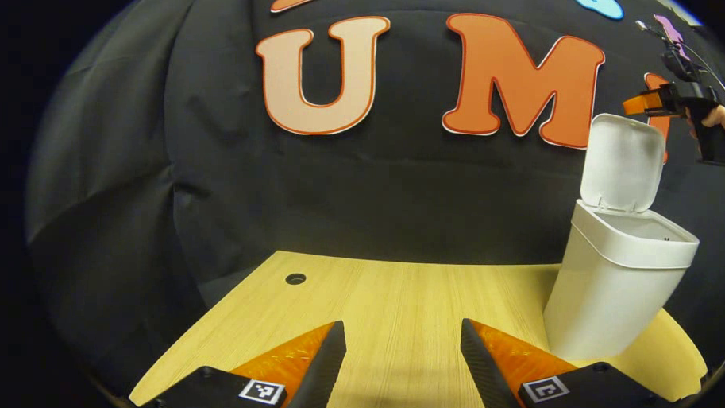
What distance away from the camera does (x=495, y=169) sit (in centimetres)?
46.4

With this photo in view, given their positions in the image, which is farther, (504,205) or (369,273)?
(369,273)

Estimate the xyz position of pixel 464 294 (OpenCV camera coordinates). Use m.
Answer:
(0.226, 0.234, 0.509)

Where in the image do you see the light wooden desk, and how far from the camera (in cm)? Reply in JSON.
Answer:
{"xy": [402, 297], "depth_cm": 52.5}

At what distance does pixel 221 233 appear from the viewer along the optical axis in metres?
0.657

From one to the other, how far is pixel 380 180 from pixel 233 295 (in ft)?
1.566

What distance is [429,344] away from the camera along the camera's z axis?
37.8 centimetres

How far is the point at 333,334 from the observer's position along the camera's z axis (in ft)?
0.422

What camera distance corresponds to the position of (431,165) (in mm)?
495

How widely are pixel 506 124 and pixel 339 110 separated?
332 millimetres

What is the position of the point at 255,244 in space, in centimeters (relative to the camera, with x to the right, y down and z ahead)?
(-32.4, 13.2, 70.7)

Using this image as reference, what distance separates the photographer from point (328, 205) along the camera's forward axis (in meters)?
0.602

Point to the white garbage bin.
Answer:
[612,290]

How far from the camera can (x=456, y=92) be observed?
0.413 meters

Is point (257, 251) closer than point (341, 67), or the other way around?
point (341, 67)

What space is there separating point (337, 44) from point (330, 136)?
0.225m

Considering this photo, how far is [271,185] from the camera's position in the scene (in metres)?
0.611

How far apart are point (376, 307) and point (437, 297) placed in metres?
0.138

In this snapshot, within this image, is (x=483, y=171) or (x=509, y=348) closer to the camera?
(x=509, y=348)
